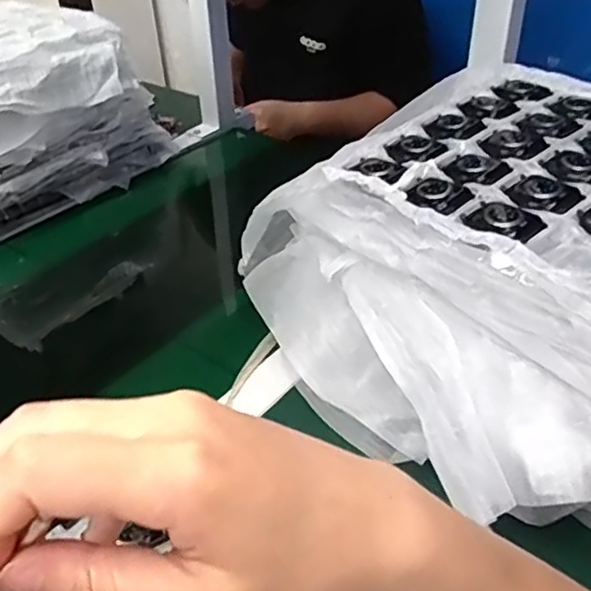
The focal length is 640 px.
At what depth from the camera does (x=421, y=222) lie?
0.423 meters

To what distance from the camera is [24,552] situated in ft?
0.576

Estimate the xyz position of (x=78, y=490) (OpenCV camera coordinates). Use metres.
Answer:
(-0.055, 0.049, 0.162)

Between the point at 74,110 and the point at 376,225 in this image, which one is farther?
the point at 74,110

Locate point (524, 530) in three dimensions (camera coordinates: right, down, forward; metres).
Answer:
(0.154, 0.158, 0.440)

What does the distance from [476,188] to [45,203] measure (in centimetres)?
54.4

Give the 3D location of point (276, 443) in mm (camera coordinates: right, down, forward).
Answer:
(-6, 46, 200)

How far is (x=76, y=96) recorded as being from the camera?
756 millimetres

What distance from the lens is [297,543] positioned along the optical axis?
185mm

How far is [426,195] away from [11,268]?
54.3 centimetres

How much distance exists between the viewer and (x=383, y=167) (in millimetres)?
478

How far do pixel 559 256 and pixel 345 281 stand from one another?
16.2cm

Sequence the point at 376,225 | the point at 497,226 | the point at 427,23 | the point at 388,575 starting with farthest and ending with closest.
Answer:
the point at 427,23 → the point at 376,225 → the point at 497,226 → the point at 388,575

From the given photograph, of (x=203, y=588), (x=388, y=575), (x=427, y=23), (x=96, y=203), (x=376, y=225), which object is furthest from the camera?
(x=427, y=23)

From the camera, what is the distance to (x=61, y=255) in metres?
0.819

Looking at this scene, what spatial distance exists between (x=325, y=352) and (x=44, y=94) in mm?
487

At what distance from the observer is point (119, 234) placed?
2.873 feet

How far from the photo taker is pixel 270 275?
0.554 meters

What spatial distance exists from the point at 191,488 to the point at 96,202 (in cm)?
71.0

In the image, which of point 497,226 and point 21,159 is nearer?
point 497,226

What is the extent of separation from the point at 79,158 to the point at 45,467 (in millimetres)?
688

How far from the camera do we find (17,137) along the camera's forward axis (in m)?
0.730

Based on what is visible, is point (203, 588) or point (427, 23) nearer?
point (203, 588)
